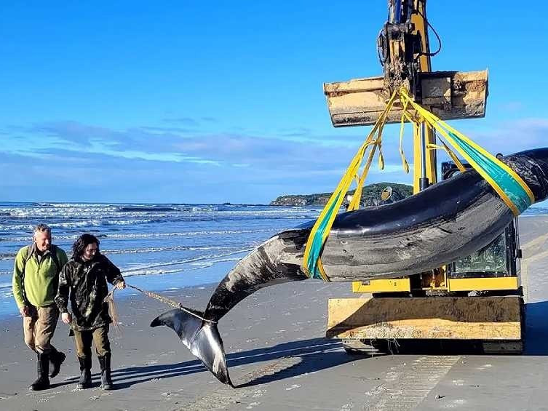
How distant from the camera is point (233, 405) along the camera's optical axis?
617 cm

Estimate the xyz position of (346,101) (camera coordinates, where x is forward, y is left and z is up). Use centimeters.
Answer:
(755, -80, 115)

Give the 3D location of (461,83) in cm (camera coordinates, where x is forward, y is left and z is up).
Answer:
(711, -196, 128)

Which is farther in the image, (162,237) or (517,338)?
(162,237)

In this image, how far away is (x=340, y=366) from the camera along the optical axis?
7550mm

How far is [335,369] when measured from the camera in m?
7.41

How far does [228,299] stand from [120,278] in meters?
1.16

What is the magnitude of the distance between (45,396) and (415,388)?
3538 millimetres

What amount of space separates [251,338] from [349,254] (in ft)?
14.0

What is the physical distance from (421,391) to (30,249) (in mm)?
4198

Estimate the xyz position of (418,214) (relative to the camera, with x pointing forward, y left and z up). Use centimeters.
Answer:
(547, -116, -7)

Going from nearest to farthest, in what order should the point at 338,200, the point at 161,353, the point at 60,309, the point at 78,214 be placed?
the point at 338,200, the point at 60,309, the point at 161,353, the point at 78,214

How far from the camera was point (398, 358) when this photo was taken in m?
7.86

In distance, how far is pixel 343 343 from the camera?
27.6 feet

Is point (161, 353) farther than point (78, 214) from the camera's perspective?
No

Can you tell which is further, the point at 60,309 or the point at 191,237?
the point at 191,237

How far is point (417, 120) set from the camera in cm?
733

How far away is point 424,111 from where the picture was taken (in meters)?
6.04

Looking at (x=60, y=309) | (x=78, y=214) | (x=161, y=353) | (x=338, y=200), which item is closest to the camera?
(x=338, y=200)

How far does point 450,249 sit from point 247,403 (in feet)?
7.60

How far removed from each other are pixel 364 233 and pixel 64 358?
3783 mm

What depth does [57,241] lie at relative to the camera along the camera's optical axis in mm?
27167

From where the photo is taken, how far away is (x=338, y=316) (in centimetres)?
783
